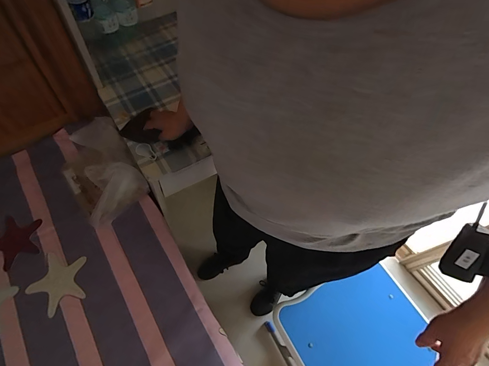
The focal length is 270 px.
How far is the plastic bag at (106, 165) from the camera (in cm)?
86.7
